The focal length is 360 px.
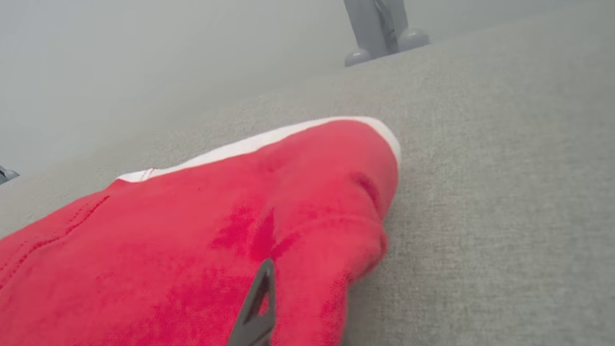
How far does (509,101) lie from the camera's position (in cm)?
18.5

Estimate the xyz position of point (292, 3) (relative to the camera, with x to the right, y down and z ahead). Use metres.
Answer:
(-0.022, -0.235, 0.526)

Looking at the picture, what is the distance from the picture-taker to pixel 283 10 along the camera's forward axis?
1.757 feet

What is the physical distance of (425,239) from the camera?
144 mm

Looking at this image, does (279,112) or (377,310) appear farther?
(279,112)

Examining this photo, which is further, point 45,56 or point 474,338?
point 45,56

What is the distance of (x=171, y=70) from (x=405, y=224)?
1.936 ft

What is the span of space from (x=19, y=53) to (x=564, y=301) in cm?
84.8

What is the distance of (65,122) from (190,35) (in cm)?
40.5

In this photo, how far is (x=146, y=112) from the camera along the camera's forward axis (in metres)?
0.718

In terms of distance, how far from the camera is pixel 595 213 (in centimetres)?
12.8

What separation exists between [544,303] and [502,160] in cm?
6.5

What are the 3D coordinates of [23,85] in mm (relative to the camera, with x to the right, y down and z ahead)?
(-571, -179, 701)

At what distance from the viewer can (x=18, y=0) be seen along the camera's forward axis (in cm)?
56.5

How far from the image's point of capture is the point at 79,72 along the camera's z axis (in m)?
0.661

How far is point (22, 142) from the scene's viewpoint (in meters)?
0.836

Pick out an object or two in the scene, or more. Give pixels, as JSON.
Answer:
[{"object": "red fabric", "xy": [129, 302]}]

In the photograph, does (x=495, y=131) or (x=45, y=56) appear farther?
(x=45, y=56)
